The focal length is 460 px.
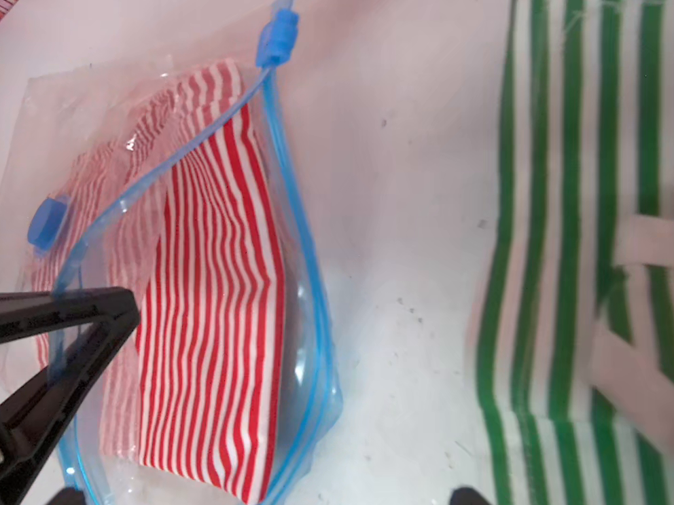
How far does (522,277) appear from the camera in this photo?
0.153 meters

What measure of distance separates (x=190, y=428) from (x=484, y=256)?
6.69 inches

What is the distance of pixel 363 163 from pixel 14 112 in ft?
1.619

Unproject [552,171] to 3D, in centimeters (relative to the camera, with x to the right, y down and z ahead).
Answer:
(6.7, -2.4, 16.0)

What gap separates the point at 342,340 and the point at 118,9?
355 mm

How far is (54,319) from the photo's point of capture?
0.160 m

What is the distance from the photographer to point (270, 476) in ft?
0.710

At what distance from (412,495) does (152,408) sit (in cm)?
15.7

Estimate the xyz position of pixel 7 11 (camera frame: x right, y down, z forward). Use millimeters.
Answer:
(-477, -327, 595)

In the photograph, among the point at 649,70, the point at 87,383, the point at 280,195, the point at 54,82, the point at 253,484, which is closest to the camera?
the point at 649,70

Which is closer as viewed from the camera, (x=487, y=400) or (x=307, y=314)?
(x=487, y=400)

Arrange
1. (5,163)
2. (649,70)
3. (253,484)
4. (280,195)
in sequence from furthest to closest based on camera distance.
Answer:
(5,163) > (280,195) > (253,484) > (649,70)

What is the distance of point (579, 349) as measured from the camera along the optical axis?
0.443 feet

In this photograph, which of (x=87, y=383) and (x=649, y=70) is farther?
(x=87, y=383)

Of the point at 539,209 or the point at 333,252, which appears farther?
the point at 333,252

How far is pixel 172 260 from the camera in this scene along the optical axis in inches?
10.60

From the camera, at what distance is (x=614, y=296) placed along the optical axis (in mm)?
131

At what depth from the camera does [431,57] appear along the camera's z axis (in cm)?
21.2

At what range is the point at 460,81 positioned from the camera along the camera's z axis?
20.3 centimetres

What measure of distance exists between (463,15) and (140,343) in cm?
24.4

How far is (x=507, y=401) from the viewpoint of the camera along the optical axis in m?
0.145

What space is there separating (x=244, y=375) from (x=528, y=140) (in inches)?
6.17

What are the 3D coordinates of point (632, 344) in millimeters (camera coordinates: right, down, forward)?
(72, 21, 127)
